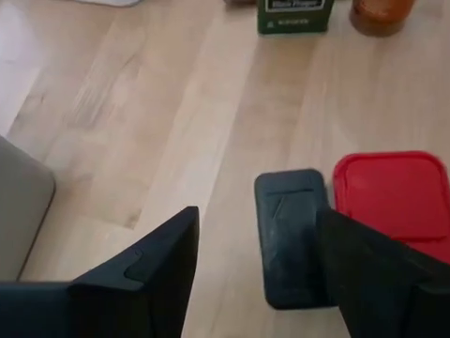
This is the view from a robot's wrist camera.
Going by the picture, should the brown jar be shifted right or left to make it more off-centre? Right
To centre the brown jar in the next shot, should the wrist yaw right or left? Right
